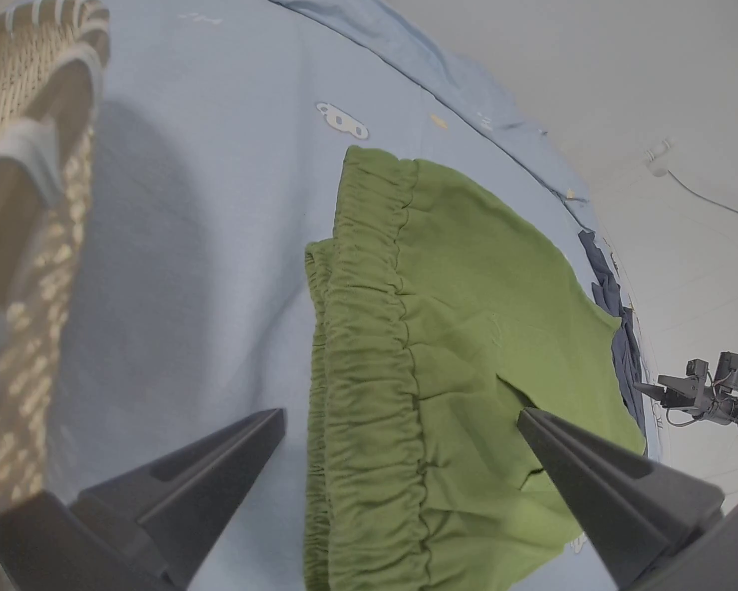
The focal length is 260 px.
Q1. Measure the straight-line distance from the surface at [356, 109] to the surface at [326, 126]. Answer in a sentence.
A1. The straight-line distance between the surface at [356, 109] and the surface at [326, 126] is 5.8 cm.

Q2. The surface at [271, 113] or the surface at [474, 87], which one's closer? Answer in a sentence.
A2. Of the surface at [474, 87] and the surface at [271, 113], the lower depth value goes to the surface at [271, 113].

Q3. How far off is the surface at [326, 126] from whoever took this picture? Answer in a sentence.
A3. The camera sees the surface at [326, 126] at a depth of 17.8 cm.

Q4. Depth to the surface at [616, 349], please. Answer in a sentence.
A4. The z-distance from the camera to the surface at [616, 349] is 37.4 cm.

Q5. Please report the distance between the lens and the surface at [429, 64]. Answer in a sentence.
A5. The camera depth at the surface at [429, 64] is 36.1 cm.

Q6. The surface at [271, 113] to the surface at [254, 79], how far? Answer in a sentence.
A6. From the surface at [271, 113] to the surface at [254, 79] it is 5.1 cm.

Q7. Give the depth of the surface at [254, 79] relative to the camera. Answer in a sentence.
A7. The camera depth at the surface at [254, 79] is 16.0 cm.

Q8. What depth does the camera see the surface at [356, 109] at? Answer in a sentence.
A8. The estimated depth of the surface at [356, 109] from the camera is 21.1 cm.

